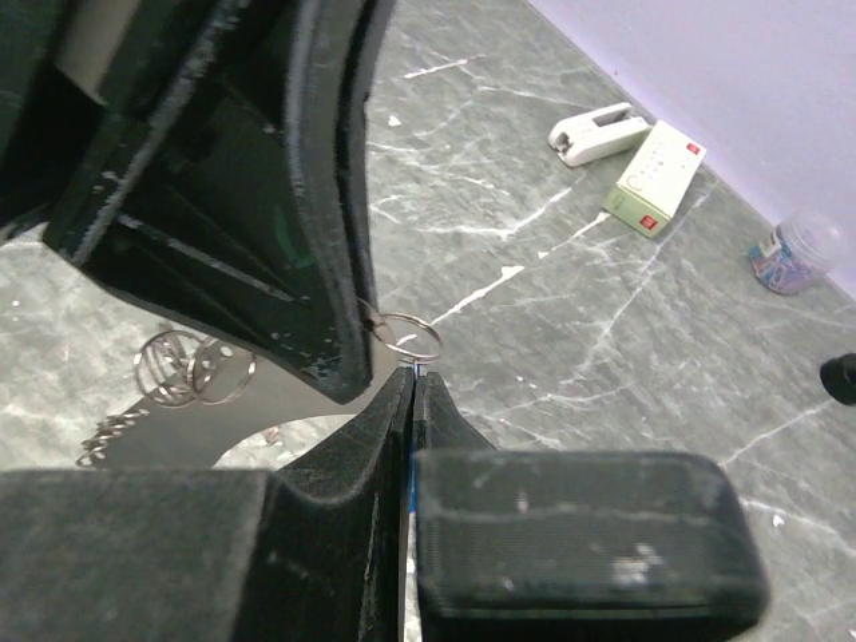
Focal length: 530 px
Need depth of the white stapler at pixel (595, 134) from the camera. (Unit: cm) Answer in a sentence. In this image, the depth of the white stapler at pixel (595, 134) is roughly 48.8 centimeters.
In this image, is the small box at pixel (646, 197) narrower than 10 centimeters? yep
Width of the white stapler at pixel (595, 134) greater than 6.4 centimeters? nope
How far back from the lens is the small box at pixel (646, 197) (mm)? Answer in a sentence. Measured from the camera, the small box at pixel (646, 197) is 453 millimeters away.
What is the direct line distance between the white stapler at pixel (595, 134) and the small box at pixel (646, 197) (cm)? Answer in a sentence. The estimated distance from the small box at pixel (646, 197) to the white stapler at pixel (595, 134) is 8.3 centimeters.
